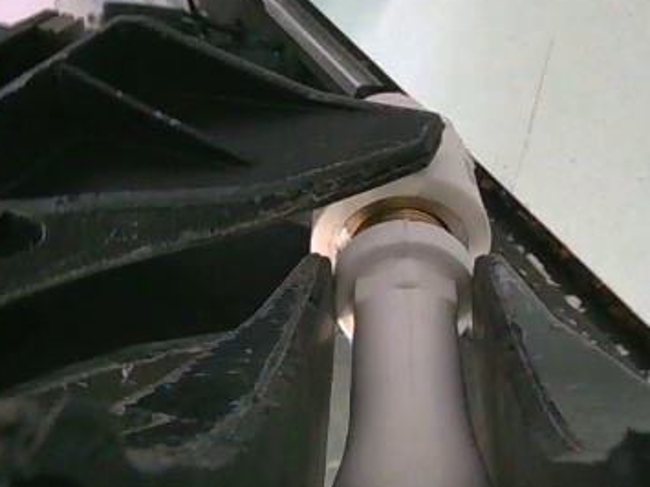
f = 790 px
Find out if the spot at 403,385 is farther than 0.057 metres from the camera
Yes or no?
Yes.
Report the depth value at the spot at 531,431.
Maybe 0.073 metres.
Is the spot at 282,334 more in the foreground than the spot at 453,37? Yes or no?
Yes.
